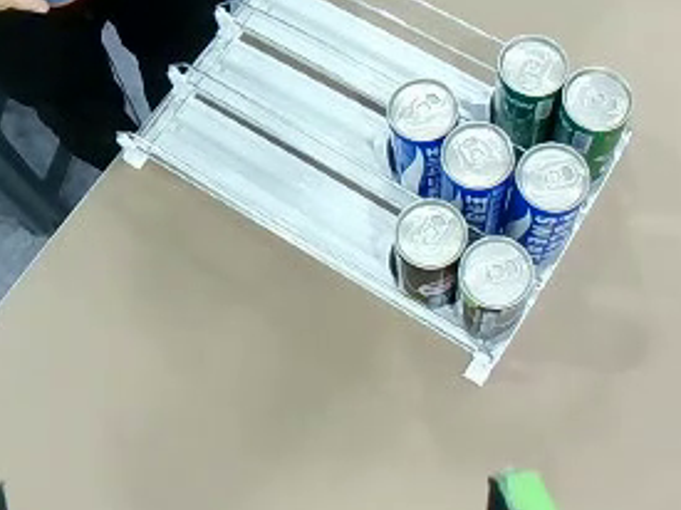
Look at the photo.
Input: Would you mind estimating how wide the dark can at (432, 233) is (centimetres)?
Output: About 4.7 centimeters.
